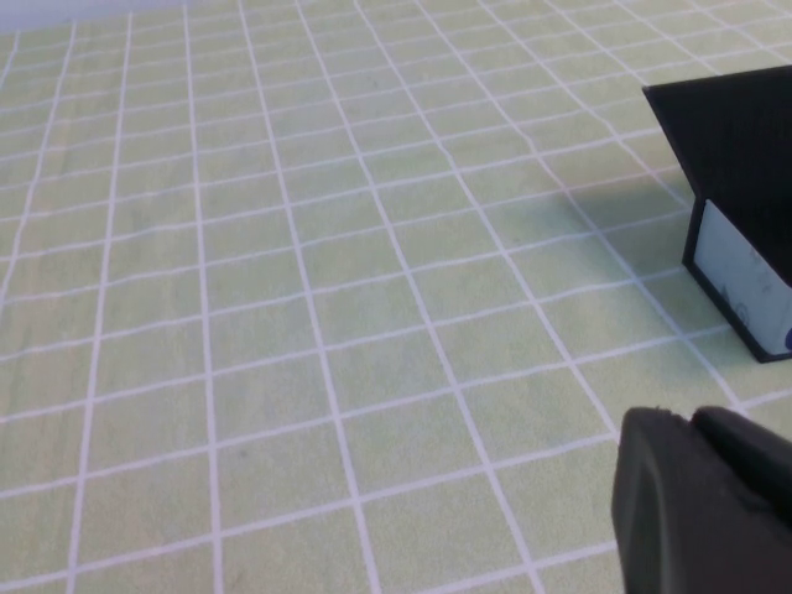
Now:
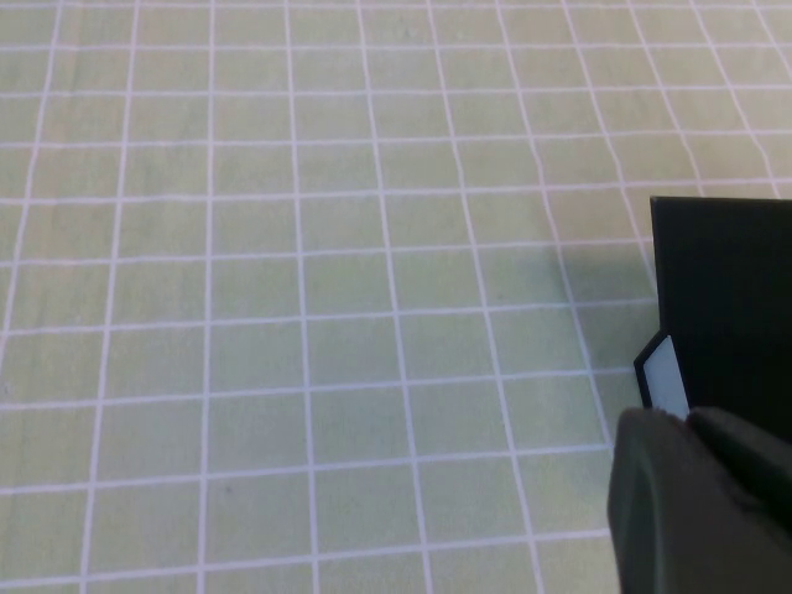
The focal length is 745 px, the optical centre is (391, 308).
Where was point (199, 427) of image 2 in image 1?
[204, 403]
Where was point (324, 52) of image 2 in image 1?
[300, 109]
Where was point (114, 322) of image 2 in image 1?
[104, 332]
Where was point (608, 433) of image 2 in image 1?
[674, 326]
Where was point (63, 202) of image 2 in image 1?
[50, 251]
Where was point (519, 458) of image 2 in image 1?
[578, 366]
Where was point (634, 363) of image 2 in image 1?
[682, 262]
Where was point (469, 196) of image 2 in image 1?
[463, 174]
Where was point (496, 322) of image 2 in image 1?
[518, 259]
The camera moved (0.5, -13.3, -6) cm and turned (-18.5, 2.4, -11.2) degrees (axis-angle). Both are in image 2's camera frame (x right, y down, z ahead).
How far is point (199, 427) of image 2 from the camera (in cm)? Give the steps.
In image 1: (204, 403)
Lens distortion: small
Corrected for the turn = (204, 403) rotated by (18.5, -2.4, 11.2) degrees = (175, 118)
Disparity in y = 118 - 427 = -309 px
Pixels from centre = 118 - 308 = -190 px
Depth = (focal length · move down - pixels from centre · move ahead) / disparity = (745 · (-13.3) - (-190) · (-6)) / (-309) = (-9908.5 - 1140) / (-309) = -11048.5 / (-309) = 35.8 cm
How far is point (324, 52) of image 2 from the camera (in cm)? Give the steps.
In image 1: (300, 109)
Lens distortion: small
Corrected for the turn = (300, 109) rotated by (18.5, -2.4, 11.2) degrees = (324, -206)
Disparity in y = -206 - 52 = -258 px
Pixels from centre = -206 - 308 = -514 px
Depth = (focal length · move down - pixels from centre · move ahead) / disparity = (745 · (-13.3) - (-514) · (-6)) / (-258) = (-9908.5 - 3084) / (-258) = -12992.5 / (-258) = 50.4 cm
